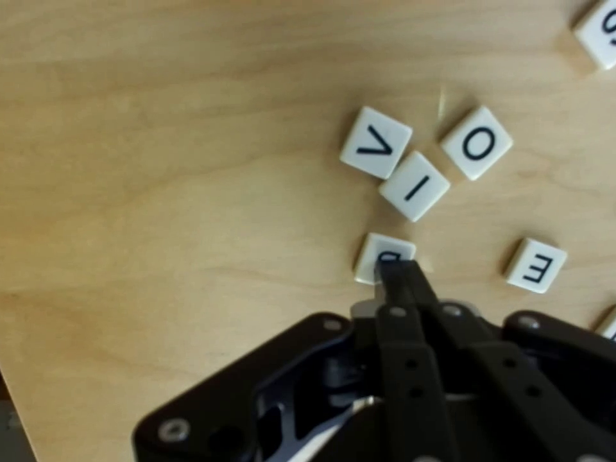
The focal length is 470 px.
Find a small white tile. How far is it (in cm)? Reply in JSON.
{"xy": [416, 185], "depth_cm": 15.9}
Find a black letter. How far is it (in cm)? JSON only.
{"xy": [607, 29], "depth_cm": 14.8}
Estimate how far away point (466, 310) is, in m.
0.129
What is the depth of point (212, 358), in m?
0.180
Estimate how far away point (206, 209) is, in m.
0.156
